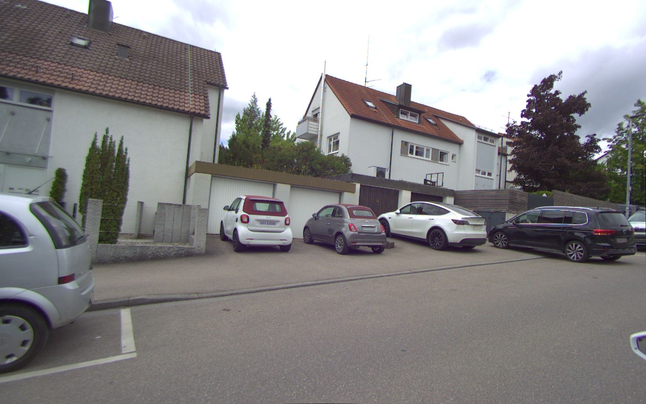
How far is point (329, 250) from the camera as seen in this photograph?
34.7 feet

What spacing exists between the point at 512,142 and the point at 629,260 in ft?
84.5

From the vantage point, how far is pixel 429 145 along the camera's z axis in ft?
82.8

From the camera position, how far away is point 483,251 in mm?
11214

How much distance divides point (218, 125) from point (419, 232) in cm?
1131

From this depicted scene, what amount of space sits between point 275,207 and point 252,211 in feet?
2.21

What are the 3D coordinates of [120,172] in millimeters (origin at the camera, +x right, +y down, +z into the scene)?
(-5625, -830, 9091)

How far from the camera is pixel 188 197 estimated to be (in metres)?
11.8

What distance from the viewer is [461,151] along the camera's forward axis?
86.0ft

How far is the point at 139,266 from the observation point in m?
7.26

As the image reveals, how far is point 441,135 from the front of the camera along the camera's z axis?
25194 millimetres

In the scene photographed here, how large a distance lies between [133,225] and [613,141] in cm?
3723

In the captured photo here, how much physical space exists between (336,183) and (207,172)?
5.24 metres

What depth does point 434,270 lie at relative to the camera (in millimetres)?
8076

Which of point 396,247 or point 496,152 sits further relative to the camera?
point 496,152

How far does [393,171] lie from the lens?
23546mm

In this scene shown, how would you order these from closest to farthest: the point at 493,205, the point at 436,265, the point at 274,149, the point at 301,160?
the point at 436,265, the point at 493,205, the point at 274,149, the point at 301,160

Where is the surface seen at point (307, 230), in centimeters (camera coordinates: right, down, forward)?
(-64, 91, 1194)

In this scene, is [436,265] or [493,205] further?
[493,205]

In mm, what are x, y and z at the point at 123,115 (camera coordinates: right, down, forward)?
(-7879, -3335, 12940)

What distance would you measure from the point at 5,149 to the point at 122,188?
19.4 ft

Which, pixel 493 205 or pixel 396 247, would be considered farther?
pixel 493 205

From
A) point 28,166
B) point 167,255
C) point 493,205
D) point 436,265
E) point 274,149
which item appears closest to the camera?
point 167,255
